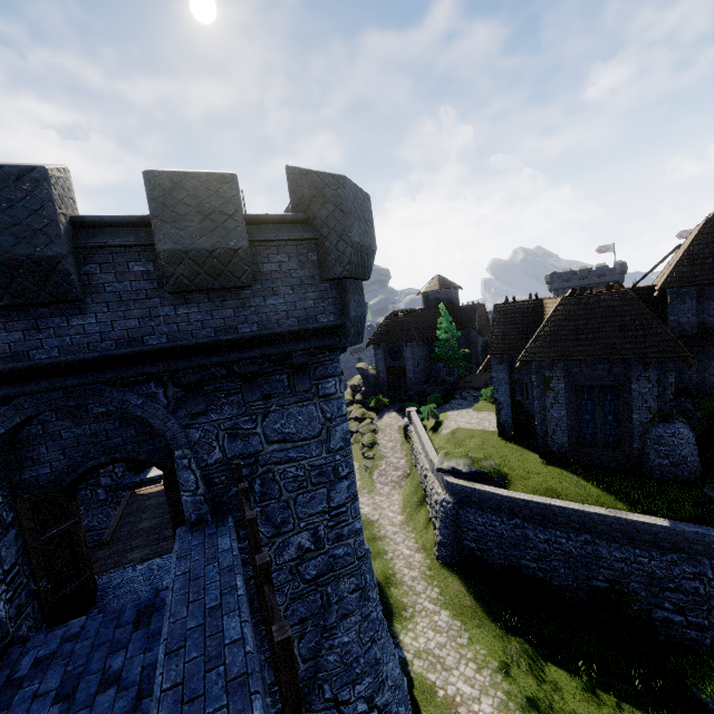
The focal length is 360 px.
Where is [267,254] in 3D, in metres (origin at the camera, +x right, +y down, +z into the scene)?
(-1.65, -1.87, 6.55)

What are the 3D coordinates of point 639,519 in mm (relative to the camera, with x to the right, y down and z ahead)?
(11462, 6579, 14469)

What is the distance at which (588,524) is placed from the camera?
15.5 meters

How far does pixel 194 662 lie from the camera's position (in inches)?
151

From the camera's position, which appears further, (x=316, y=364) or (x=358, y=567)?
(x=358, y=567)

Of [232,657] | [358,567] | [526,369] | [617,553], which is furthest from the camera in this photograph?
[526,369]

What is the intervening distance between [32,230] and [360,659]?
1015 cm

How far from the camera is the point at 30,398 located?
18.5ft

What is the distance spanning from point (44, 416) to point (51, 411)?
0.15m

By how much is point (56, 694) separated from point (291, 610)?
3950 mm

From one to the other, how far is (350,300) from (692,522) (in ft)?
57.2

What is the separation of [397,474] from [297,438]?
23709 millimetres

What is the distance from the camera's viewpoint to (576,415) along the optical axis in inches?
754

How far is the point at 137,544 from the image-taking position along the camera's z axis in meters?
8.95

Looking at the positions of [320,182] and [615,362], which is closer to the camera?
[320,182]

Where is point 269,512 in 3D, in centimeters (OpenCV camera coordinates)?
(-179, 318, 730)

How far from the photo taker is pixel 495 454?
22047mm

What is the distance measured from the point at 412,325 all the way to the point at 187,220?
122 ft

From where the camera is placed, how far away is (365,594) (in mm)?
8305

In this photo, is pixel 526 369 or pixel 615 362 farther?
pixel 526 369

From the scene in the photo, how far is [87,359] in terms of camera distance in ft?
18.2

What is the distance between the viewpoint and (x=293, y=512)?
24.6 feet

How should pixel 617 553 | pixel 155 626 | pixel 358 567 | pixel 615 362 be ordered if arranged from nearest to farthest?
pixel 155 626
pixel 358 567
pixel 617 553
pixel 615 362
